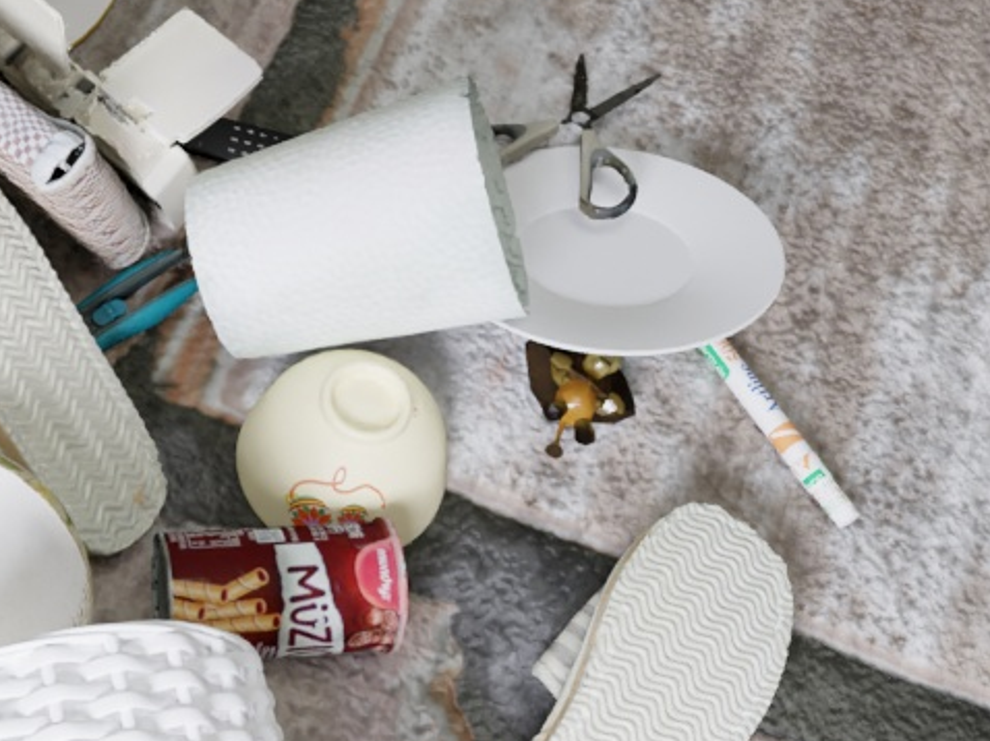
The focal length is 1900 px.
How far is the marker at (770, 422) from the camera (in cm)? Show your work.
Edge pixels: (709, 343), (851, 525)
True span across the line of sight ~ 13.5 cm
Span in the image = sqrt((851 - 709)**2 + (525 - 343)**2) = 231 px
Distance = focal length * true span / span in the image = 1900 * 13.5 / 231 = 111.0 cm
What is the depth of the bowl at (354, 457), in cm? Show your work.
Edge pixels: (235, 447), (447, 447)
True span across the line of sight ~ 11.4 cm
Span in the image = 447 - 235 = 212 px
Distance = focal length * true span / span in the image = 1900 * 11.4 / 212 = 102.2 cm
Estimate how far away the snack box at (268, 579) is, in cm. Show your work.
Edge pixels: (164, 600), (407, 584)
True span across the line of sight ~ 12.4 cm
Span in the image = sqrt((407 - 164)**2 + (600 - 584)**2) = 244 px
Distance = focal length * true span / span in the image = 1900 * 12.4 / 244 = 96.6 cm
